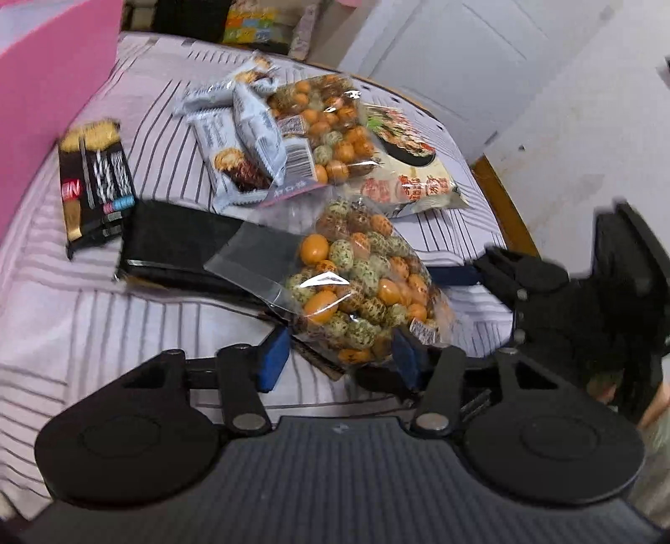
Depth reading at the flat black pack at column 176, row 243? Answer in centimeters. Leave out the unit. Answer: 14.8
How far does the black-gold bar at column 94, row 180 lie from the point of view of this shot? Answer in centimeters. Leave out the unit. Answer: 15.6
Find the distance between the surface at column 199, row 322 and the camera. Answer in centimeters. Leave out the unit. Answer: 15.8
